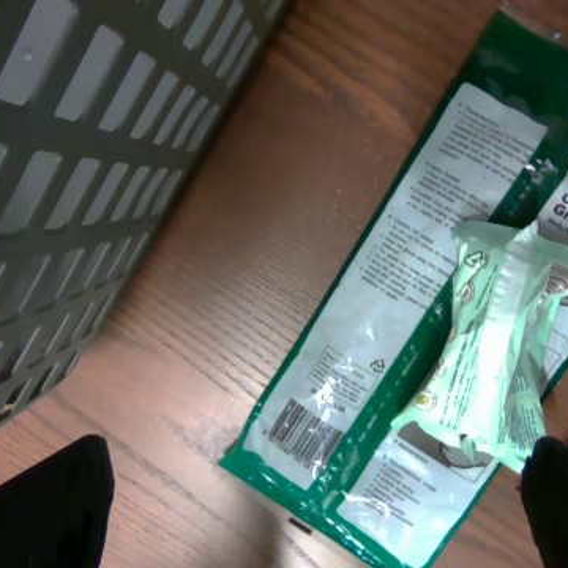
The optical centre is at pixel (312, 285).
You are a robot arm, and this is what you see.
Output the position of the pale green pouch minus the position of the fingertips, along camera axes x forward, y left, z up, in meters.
(0.150, -0.080, -0.026)
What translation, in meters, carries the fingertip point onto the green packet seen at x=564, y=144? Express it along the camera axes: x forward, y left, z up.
(0.166, -0.130, 0.105)
